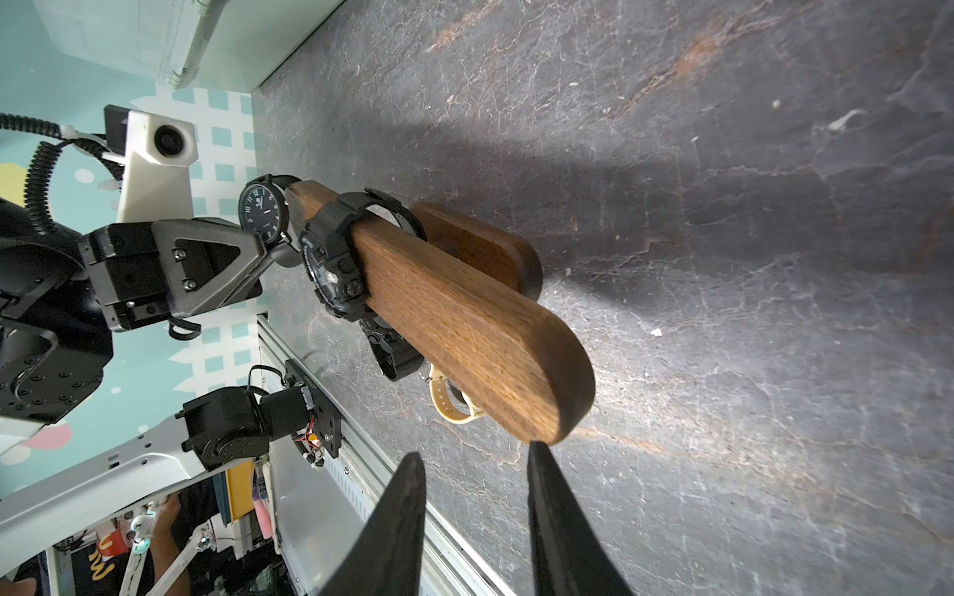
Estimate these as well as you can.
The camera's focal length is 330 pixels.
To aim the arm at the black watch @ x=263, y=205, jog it 14 centimetres to the left and 3 centimetres up.
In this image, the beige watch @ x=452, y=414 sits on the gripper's left.
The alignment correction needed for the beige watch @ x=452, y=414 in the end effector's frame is 1 centimetre to the left and 11 centimetres down.
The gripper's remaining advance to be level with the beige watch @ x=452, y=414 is 13 centimetres.
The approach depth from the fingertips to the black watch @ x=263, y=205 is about 17 centimetres.
